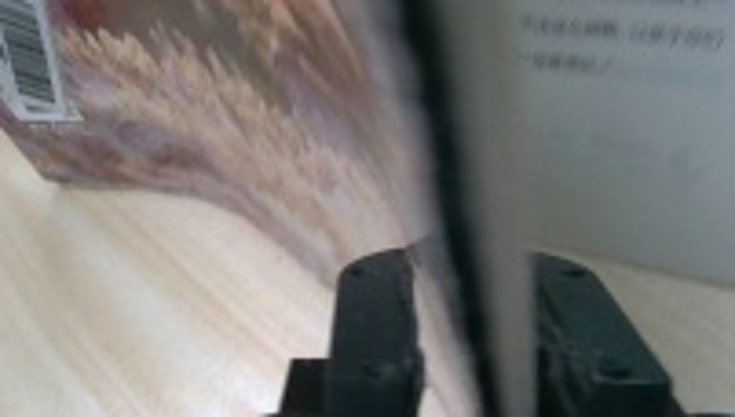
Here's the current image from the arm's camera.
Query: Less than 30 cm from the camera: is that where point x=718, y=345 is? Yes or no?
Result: Yes
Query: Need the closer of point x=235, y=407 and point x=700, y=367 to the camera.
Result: Point x=700, y=367
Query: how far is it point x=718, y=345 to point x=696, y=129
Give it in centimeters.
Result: 4.3 cm
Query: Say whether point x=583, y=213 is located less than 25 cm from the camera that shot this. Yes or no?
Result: Yes
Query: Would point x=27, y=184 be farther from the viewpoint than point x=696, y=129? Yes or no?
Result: Yes
